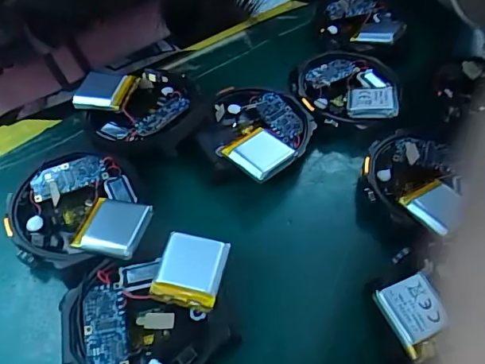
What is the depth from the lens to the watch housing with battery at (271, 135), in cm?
19.1
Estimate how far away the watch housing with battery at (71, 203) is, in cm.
16.1
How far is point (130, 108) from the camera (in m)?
0.186
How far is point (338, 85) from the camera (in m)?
0.203
